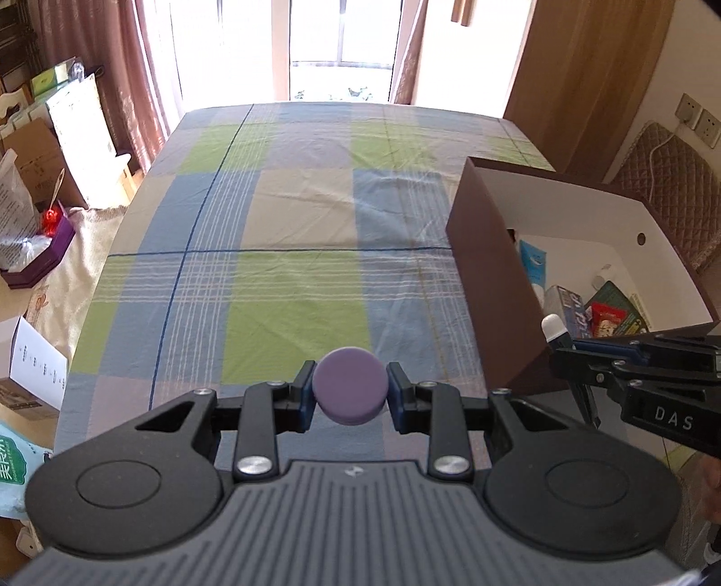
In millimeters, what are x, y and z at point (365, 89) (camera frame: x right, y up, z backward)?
(100, 1662, -2479)

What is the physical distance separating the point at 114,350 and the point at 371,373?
32.3 cm

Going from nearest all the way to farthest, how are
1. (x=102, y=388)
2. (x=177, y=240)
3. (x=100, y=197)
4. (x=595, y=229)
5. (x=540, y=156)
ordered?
(x=102, y=388), (x=177, y=240), (x=595, y=229), (x=540, y=156), (x=100, y=197)

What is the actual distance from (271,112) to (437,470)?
0.729 m

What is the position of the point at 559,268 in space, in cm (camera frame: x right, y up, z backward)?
(29.7, 2.7, -42.0)

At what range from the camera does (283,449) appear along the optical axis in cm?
26.2

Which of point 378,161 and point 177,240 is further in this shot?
point 378,161

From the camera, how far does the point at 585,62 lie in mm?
574

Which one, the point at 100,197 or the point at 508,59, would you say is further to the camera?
the point at 100,197

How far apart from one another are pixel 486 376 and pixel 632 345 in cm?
17.4

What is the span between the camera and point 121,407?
0.260m

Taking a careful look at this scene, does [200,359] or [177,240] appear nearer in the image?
[200,359]

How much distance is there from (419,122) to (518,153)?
0.226m

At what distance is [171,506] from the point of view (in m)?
0.044

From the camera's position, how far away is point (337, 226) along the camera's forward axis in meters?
0.434

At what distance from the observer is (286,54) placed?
1.385 m

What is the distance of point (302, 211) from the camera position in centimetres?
44.6

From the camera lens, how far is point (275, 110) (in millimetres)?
638

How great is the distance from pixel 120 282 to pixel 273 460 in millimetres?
401

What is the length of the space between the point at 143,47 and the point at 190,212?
4.280 ft

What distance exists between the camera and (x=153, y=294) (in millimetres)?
346

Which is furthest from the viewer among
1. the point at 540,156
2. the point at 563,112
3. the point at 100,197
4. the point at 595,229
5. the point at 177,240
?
the point at 100,197

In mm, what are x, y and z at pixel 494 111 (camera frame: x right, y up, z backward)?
(380, 476, -760)
